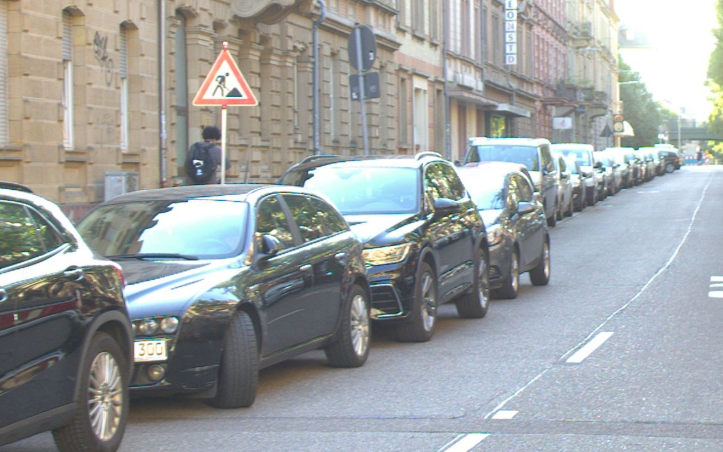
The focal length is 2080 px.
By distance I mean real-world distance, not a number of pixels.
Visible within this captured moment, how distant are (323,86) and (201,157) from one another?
16225mm

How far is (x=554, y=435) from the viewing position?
1204 cm

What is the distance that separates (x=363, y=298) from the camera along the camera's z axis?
15.7 metres

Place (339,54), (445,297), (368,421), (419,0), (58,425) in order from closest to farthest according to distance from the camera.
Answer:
1. (58,425)
2. (368,421)
3. (445,297)
4. (339,54)
5. (419,0)

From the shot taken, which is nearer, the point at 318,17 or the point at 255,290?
the point at 255,290

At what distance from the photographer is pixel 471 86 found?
229ft

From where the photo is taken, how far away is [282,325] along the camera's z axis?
46.2ft

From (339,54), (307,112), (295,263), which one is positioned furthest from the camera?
(339,54)

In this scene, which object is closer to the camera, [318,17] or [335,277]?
[335,277]

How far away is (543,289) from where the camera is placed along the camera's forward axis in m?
25.7

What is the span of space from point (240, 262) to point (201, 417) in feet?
3.68

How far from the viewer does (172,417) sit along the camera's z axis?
43.5ft

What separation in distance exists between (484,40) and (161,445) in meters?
63.6

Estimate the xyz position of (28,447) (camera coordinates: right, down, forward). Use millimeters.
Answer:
(-1600, 1058, 10094)

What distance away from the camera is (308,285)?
48.5ft

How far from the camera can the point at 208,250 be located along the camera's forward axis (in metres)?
16.2

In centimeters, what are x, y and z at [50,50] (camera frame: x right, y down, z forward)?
(-429, -240, 2879)

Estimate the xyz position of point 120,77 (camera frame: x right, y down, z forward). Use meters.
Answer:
(-3.68, -2.24, 31.82)

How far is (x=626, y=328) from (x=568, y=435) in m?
7.59

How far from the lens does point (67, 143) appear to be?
29.3m

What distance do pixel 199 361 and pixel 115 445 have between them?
188cm

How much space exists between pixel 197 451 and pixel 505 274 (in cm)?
975

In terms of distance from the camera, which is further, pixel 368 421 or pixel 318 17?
pixel 318 17
